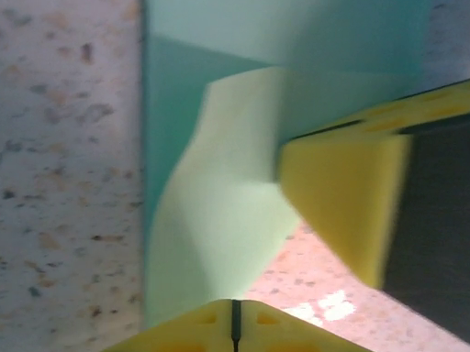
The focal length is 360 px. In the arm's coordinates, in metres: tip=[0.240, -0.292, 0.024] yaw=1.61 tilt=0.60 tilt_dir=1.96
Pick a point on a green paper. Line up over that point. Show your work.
Green paper: pixel (214, 197)
Going straight down, the gripper lands at: (212, 294)
Gap right in the picture ≈ 0.001 m
Gap up in the picture ≈ 0.030 m
Picture right, in the arm's axes = (cos(yaw), sin(yaw)) = (cos(1.61), sin(1.61)) = (-0.039, 0.999)
Picture up, in the arm's axes = (-sin(yaw), cos(yaw)) = (-0.999, -0.039)
Move = gap right × picture right + gap up × picture up = 0.001 × (-0.039, 0.999) + 0.030 × (-0.999, -0.039) = (-0.030, 0.000) m
Goal = tip + move = (0.240, -0.292) + (-0.030, 0.000) = (0.210, -0.292) m
Length of the move = √((-0.030)² + 0.000²) = 0.030 m
Lined up to begin with (within 0.02 m)? 0.030 ≥ 0.02, so no
